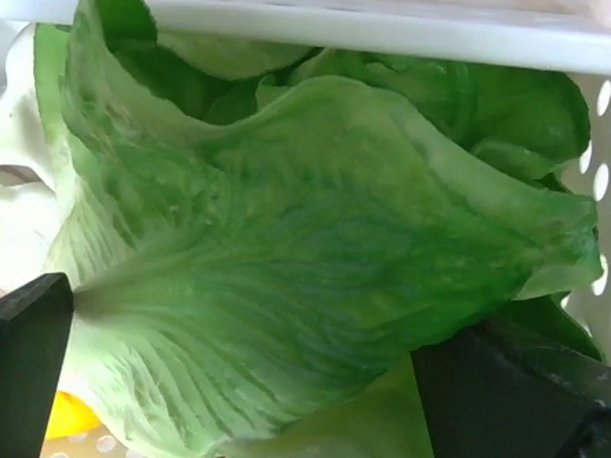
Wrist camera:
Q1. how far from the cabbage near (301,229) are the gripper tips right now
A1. 5.5 centimeters

